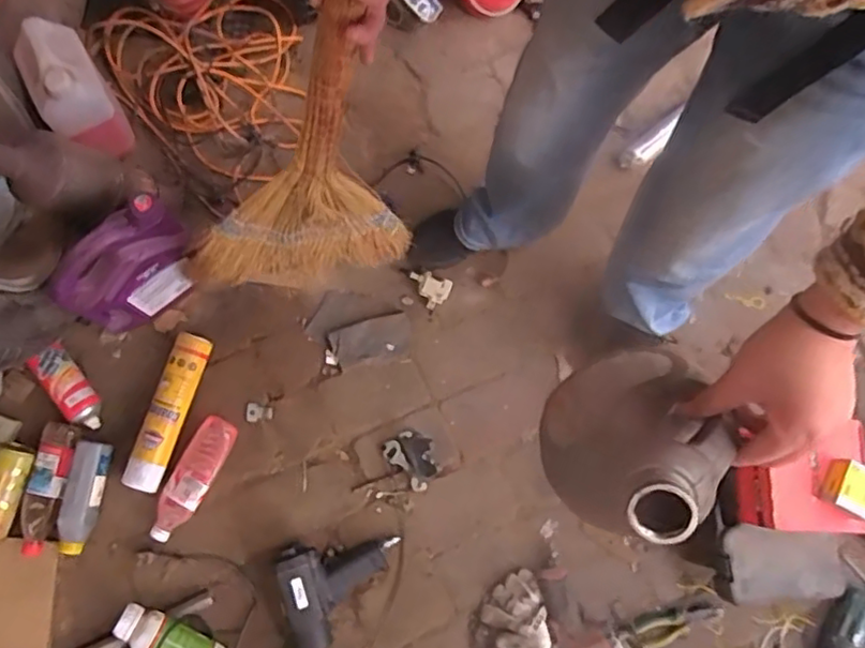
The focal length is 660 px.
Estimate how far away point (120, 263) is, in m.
1.07
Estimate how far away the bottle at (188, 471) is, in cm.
112.8
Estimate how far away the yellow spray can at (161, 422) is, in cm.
118.6
